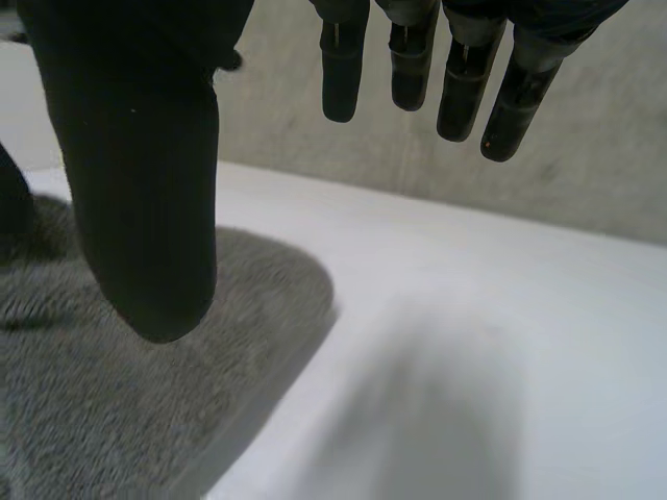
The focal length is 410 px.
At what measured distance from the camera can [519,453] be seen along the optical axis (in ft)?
0.676

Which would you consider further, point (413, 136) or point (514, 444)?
point (413, 136)

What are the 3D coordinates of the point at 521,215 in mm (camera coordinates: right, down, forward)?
(284, -47, 605)

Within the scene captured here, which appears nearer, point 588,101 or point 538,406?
point 538,406

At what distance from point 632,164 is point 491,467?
500 mm

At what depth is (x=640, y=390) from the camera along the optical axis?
25.9cm

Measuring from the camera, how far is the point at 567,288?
0.398 m

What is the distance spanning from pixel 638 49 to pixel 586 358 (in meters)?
0.416

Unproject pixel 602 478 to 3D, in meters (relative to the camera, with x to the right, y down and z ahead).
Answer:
(0.130, 0.111, 0.194)

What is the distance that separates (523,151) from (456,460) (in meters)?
0.495

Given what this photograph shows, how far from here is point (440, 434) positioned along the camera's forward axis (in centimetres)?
21.4

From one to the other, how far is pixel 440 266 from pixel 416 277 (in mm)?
43

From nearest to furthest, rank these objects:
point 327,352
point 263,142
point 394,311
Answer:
point 327,352, point 394,311, point 263,142

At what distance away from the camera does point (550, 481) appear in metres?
0.191

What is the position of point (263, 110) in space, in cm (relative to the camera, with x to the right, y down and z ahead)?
(-12.3, -25.0, 75.6)

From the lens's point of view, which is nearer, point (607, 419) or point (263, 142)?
point (607, 419)

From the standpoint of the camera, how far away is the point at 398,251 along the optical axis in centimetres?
45.1

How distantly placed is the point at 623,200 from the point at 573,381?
39.2cm

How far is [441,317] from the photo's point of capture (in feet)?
1.073

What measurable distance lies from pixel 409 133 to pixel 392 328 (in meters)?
0.422

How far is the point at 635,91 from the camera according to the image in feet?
1.640

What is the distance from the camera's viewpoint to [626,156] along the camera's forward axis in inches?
20.66

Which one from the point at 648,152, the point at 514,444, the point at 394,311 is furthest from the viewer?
the point at 648,152
